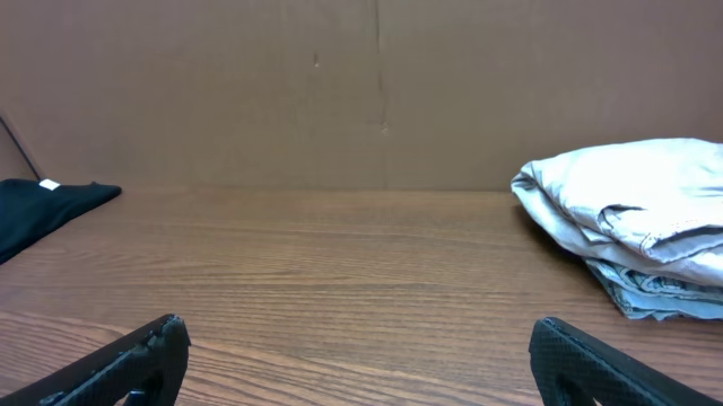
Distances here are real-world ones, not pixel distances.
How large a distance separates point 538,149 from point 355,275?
1.146 ft

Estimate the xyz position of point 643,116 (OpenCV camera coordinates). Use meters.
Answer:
(0.399, -0.119, 0.507)

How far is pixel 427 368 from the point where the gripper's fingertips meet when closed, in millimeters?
244

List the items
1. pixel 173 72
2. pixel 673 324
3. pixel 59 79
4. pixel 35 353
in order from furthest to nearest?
pixel 59 79 > pixel 173 72 > pixel 35 353 > pixel 673 324

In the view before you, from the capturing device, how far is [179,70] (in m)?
0.633

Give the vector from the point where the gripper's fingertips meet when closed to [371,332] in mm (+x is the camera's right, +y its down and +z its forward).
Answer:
(12, 90, 254)

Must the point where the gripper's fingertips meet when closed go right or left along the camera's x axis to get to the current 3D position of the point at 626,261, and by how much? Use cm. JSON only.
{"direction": "right", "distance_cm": 24.1}

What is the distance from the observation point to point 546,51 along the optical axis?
493 millimetres

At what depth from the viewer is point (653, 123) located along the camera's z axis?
0.509 meters

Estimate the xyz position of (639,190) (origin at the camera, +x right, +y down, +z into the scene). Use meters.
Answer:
(0.283, -0.012, 0.365)

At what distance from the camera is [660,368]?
287 mm

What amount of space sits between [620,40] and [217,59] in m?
0.590

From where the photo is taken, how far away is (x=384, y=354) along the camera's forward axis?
1.058ft

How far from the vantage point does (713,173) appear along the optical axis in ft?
1.249

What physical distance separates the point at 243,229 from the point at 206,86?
10.65 inches

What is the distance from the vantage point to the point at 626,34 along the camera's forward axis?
1.526 feet

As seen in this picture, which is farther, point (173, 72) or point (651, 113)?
point (173, 72)

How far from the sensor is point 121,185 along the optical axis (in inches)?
31.60

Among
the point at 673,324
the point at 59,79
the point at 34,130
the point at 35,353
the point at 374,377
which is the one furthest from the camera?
the point at 34,130

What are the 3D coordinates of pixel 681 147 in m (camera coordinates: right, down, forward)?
(0.395, -0.067, 0.442)

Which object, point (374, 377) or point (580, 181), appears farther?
point (580, 181)

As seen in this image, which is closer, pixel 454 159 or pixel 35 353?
pixel 35 353

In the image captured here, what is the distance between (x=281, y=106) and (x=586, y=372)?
60.7 centimetres

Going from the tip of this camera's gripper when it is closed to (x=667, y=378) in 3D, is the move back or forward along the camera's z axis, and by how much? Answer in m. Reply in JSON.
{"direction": "back", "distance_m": 0.033}

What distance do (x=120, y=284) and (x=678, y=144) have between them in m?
0.712

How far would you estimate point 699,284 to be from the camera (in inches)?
12.45

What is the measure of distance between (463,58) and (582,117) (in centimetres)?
19.2
